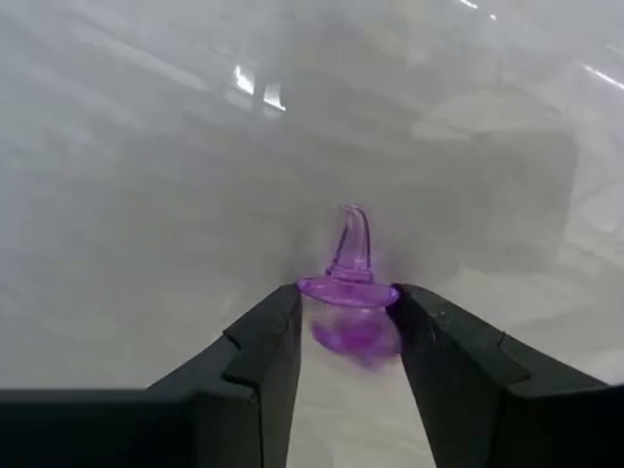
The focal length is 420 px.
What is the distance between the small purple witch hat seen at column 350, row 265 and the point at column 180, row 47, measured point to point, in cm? Just about 5.7 centimeters.
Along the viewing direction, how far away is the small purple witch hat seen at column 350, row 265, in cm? The small purple witch hat seen at column 350, row 265 sits about 9.7 centimeters away.
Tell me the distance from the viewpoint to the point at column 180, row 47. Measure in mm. 81 millimeters from the camera.
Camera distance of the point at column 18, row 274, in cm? I'd estimate 9.8 centimeters.
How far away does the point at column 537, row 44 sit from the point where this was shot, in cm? Roughly 8.1 centimeters from the viewpoint.
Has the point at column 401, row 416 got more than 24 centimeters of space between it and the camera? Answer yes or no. No
